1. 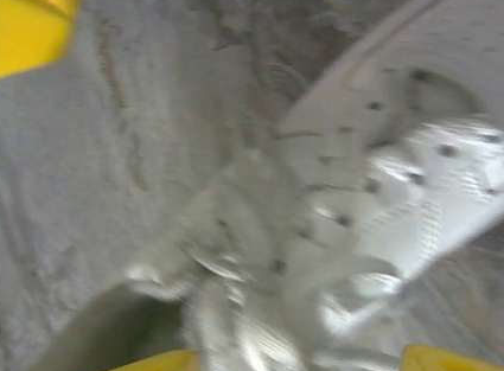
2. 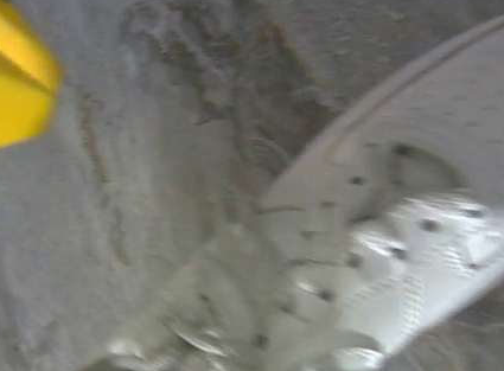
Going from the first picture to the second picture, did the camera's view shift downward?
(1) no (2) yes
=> (1) no
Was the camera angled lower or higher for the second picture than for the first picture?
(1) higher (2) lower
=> (1) higher
